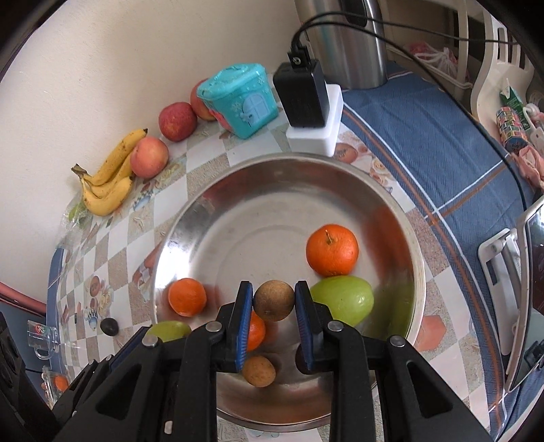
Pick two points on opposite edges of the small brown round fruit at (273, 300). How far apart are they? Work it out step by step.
True size ≈ 2.6 cm
Endpoints: (273, 279), (273, 322)
Apparent size = 322 − 279 = 43 px
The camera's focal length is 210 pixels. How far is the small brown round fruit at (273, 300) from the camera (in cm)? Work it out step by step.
Distance from the camera = focal length × true size ÷ apparent size = 210 × 2.6 ÷ 43 = 12.7 cm
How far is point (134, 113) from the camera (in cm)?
31.4
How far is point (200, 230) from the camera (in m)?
0.210
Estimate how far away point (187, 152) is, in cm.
30.2
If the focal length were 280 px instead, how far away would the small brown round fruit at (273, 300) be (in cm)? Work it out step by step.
Distance from the camera = focal length × true size ÷ apparent size = 280 × 2.6 ÷ 43 = 16.9 cm
